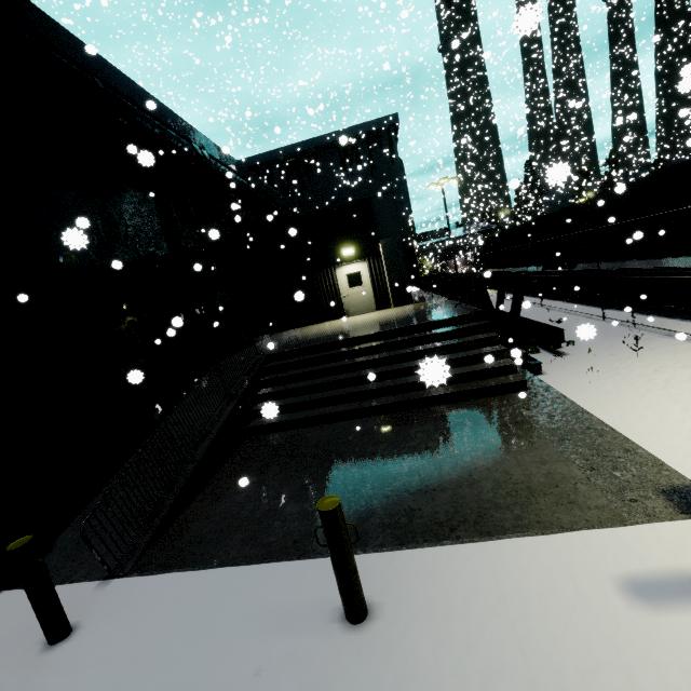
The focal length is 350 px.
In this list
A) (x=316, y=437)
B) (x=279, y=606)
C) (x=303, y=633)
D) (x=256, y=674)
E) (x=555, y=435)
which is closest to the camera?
(x=256, y=674)

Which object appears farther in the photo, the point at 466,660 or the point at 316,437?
the point at 316,437

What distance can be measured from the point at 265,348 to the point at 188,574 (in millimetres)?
8557

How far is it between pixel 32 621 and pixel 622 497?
694cm

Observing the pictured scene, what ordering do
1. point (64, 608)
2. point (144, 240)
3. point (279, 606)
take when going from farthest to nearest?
point (144, 240)
point (64, 608)
point (279, 606)

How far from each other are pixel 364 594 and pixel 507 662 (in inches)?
51.3

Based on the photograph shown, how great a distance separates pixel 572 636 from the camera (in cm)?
262

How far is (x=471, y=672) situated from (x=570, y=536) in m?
1.73

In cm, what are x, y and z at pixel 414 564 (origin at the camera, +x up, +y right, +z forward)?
(-227, 71, 358)

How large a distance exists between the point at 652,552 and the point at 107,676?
508 cm

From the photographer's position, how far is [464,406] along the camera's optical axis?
731 cm

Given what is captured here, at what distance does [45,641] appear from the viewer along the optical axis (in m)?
3.66

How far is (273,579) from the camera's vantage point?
3.80 metres

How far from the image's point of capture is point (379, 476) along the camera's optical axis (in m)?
5.44

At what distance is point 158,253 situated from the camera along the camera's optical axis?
12.0 metres

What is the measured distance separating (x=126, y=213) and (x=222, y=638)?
11804 millimetres

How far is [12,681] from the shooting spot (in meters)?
3.30

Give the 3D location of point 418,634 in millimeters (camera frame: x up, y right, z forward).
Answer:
(-2418, 610, 2893)

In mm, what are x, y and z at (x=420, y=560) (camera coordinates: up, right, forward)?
(-2248, 783, 3605)

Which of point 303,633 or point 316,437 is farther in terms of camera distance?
point 316,437

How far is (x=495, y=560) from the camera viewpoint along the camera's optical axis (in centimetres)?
342

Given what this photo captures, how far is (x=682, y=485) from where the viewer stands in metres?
3.95

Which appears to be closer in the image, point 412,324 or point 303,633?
point 303,633
